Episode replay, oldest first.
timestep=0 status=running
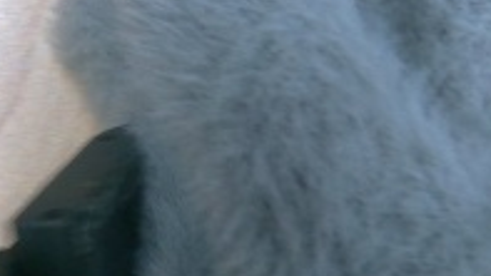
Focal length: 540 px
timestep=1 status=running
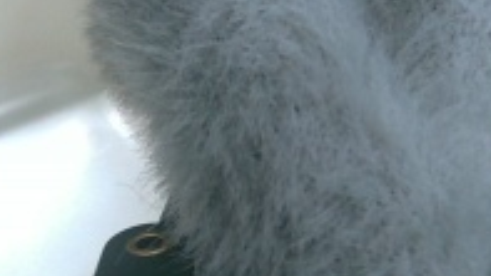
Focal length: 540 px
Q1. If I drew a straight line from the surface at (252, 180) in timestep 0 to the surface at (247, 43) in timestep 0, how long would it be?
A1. 0.02 m

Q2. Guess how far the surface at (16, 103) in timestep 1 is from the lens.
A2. 0.26 m

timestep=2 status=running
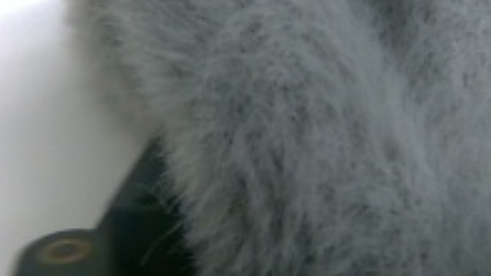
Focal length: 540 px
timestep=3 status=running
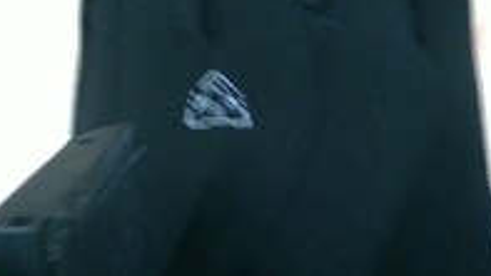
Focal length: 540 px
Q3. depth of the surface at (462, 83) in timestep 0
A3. 0.09 m

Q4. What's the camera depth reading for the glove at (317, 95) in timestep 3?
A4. 0.14 m

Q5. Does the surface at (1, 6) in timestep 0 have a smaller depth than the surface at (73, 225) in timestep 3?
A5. nope

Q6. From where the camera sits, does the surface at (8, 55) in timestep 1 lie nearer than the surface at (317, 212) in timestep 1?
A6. nope

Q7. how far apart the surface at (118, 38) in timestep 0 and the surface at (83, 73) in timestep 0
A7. 0.01 m

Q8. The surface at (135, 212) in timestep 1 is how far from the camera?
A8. 0.25 m

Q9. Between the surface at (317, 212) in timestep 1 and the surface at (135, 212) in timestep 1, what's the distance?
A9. 0.20 m

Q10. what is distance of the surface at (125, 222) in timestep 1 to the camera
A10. 0.25 m

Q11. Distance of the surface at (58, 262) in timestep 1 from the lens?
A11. 0.24 m

